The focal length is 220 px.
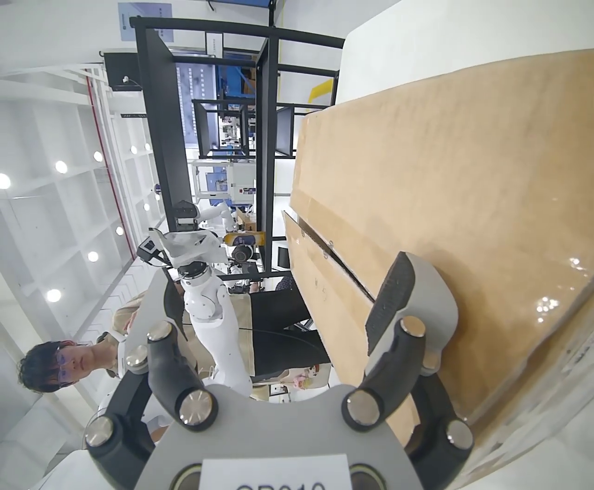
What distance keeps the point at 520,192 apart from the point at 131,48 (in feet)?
14.846

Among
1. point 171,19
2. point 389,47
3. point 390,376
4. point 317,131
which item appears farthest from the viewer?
point 171,19

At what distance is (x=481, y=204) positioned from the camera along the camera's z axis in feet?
0.269

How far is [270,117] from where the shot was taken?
670 millimetres

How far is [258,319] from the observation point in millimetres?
928

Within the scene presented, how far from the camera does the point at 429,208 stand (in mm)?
101

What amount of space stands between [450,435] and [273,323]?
91.6 cm

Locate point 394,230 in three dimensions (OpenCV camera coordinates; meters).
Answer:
(0.057, -0.010, 0.121)

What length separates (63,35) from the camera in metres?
2.645

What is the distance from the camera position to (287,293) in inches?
40.66

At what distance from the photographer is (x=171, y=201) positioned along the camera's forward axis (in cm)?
71.6

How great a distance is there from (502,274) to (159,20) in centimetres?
82.1

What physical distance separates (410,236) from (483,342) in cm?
5.1

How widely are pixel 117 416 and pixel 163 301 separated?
37 mm

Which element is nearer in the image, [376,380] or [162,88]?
[376,380]

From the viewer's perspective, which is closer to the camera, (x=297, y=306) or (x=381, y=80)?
(x=381, y=80)

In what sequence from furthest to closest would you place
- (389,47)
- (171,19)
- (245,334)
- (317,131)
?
(245,334)
(171,19)
(389,47)
(317,131)

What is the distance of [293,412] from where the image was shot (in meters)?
0.065

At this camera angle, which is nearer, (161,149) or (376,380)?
(376,380)

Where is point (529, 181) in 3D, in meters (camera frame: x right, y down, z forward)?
(0.077, -0.022, 0.066)

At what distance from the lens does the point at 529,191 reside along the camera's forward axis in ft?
0.219

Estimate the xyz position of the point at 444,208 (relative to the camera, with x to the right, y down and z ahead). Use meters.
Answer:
(0.067, -0.018, 0.094)

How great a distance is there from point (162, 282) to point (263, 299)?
0.916m
